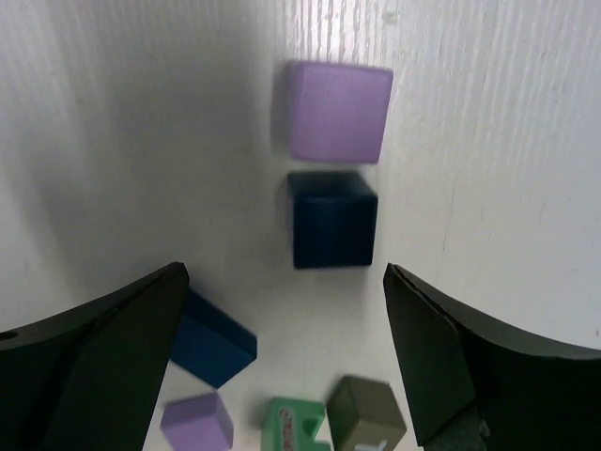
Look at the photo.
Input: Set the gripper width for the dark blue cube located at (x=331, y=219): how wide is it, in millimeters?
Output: 29 mm
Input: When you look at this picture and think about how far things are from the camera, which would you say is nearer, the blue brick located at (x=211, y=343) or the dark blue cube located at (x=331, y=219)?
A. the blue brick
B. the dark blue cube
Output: B. the dark blue cube
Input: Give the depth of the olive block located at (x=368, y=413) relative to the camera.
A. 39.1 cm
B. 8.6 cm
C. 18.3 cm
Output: C. 18.3 cm
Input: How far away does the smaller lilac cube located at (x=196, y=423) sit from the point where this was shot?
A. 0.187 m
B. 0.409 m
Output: A. 0.187 m
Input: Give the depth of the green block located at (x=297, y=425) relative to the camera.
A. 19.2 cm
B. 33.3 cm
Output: A. 19.2 cm
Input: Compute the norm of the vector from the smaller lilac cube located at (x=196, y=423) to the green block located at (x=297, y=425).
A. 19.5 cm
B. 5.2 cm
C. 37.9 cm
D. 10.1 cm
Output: B. 5.2 cm
